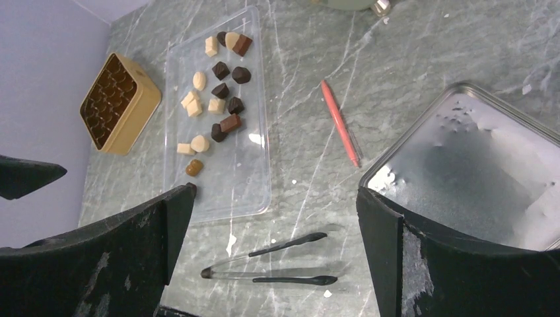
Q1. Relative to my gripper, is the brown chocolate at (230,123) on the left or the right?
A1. left

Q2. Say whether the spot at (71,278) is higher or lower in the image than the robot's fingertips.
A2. lower

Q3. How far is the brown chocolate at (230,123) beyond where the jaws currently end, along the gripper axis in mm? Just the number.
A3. 279

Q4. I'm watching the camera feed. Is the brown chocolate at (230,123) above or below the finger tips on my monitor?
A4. above

